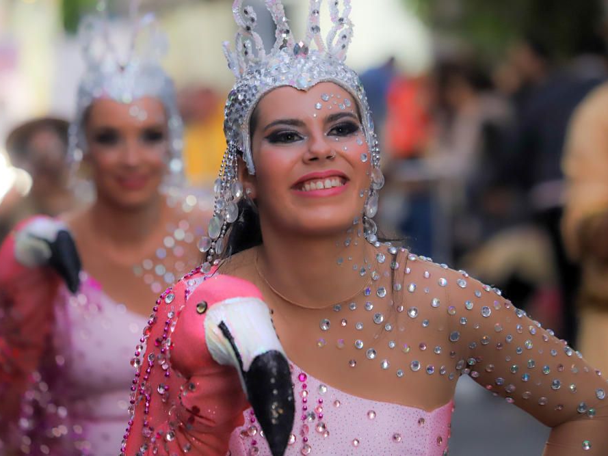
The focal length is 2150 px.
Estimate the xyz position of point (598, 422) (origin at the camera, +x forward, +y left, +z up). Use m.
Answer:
(4.52, -0.62, -0.41)

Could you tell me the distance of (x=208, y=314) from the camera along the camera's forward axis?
3.70m

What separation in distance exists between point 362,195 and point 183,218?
2873 millimetres

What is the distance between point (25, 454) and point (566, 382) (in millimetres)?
2803

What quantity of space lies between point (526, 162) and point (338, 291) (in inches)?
358

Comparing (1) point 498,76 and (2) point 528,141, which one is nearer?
(2) point 528,141

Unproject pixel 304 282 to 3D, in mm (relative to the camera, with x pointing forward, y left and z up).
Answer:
(4504, 0, -113)

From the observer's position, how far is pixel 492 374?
4.53m

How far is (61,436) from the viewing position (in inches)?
264

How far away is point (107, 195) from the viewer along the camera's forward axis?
282 inches

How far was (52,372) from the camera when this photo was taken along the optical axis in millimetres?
6749

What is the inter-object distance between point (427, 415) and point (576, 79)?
8555 millimetres

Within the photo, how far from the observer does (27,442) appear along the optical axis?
6827 millimetres

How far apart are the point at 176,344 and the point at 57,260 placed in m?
2.37

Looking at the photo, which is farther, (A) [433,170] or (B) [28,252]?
(A) [433,170]

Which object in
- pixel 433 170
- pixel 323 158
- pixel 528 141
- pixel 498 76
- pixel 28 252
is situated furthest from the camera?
pixel 498 76

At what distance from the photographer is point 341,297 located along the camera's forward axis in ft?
14.9

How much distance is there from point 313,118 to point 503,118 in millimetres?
10785

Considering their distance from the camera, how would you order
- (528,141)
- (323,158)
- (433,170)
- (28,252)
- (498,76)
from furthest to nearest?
(498,76) → (433,170) → (528,141) → (28,252) → (323,158)

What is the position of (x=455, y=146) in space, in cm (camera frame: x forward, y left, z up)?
(1649, -116, 62)

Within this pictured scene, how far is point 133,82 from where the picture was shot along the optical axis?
744 cm

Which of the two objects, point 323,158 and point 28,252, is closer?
point 323,158

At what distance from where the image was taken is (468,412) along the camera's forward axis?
1394 centimetres
